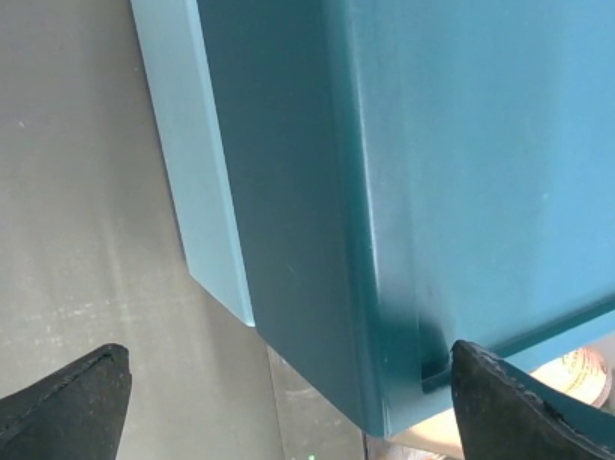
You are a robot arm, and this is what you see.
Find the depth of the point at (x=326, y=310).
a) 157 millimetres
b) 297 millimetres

a

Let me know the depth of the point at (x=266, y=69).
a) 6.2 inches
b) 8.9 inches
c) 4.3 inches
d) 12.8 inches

a

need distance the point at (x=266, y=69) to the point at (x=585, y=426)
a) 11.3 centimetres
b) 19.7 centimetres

a

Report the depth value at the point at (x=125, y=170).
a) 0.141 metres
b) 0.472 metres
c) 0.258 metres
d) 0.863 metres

c

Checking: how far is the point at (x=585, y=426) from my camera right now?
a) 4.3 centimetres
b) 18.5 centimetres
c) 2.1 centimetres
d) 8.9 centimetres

d

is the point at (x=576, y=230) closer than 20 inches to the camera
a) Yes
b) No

a

